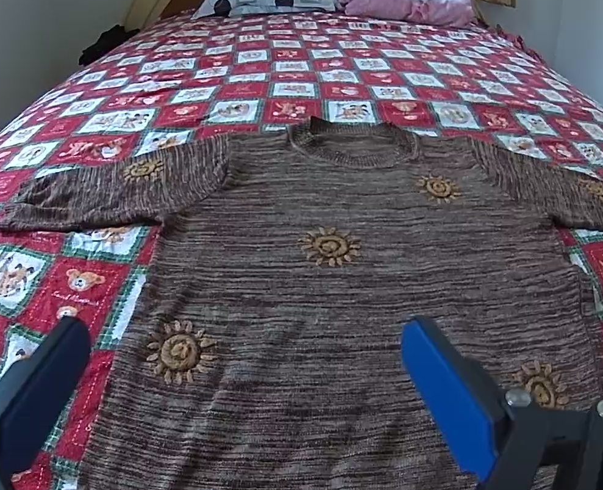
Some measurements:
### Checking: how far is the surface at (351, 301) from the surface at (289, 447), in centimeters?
Best guess: 12.6 centimeters.

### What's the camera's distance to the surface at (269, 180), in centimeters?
Roughly 42.0 centimeters.

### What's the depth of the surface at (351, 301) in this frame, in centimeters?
Around 29.6 centimeters.

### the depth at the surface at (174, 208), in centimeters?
I'd estimate 38.0 centimeters.

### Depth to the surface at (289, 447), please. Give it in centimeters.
About 21.2 centimeters from the camera.

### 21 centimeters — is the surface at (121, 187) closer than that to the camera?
No.

